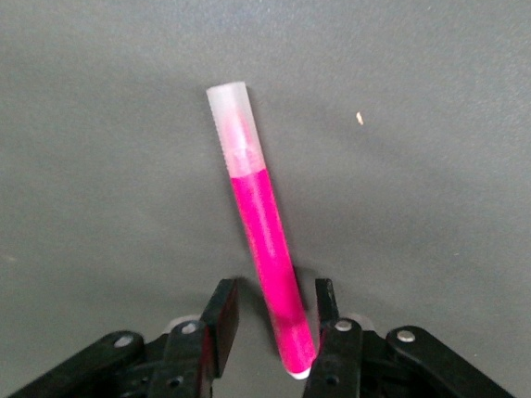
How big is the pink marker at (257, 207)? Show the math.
Real size: about 13.3 cm
Endpoints: (224, 85), (304, 376)
Size in pixels = sqrt((304 - 224)^2 + (376 - 85)^2) = 302 px
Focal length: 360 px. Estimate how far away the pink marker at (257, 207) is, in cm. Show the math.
Depth = focal length * real size / size in pixels = 360 * 13.3 / 302 = 15.9 cm
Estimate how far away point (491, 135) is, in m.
0.152
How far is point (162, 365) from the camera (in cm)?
9.3
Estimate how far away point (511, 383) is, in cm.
18.0
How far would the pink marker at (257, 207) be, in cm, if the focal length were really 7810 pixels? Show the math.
Depth = focal length * real size / size in pixels = 7810 * 13.3 / 302 = 344.0 cm
